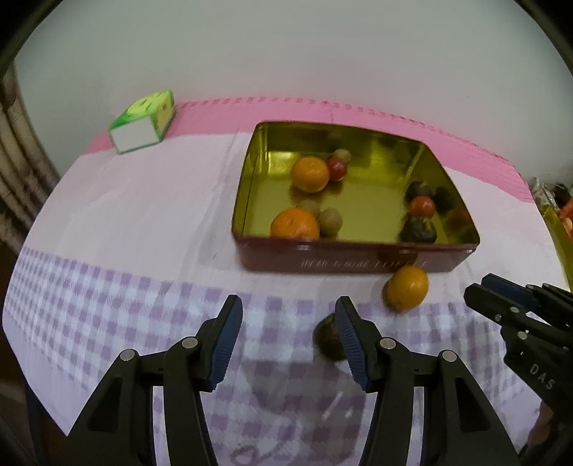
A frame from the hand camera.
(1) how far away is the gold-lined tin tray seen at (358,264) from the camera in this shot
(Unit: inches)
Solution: 6.8
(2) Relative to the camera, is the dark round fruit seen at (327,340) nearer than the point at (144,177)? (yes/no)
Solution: Yes
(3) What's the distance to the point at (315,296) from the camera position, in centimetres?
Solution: 18.0
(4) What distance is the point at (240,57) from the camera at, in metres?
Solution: 0.315
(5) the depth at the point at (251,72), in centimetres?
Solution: 34.3
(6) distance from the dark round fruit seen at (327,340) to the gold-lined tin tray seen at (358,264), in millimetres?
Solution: 67
